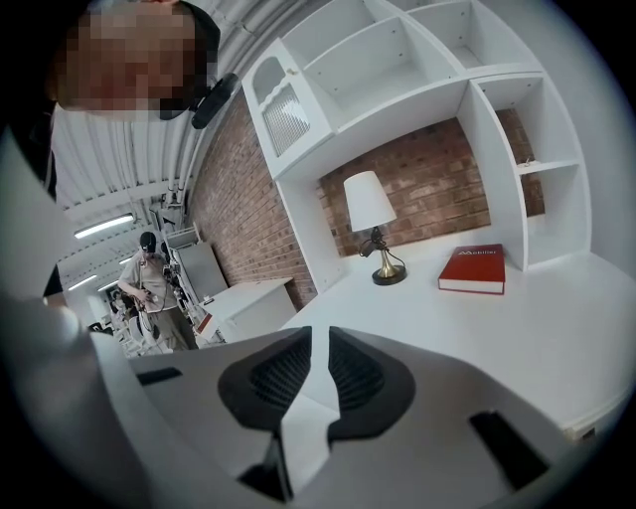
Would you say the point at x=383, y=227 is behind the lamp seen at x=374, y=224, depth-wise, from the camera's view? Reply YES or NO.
YES
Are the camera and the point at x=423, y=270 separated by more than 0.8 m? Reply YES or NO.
NO
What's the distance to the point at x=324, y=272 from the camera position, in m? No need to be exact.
0.67 m.
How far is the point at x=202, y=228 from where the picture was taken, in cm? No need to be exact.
Maybe 228 cm.
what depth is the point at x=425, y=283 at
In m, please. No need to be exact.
0.41 m, roughly.
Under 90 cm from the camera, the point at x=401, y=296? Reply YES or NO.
YES
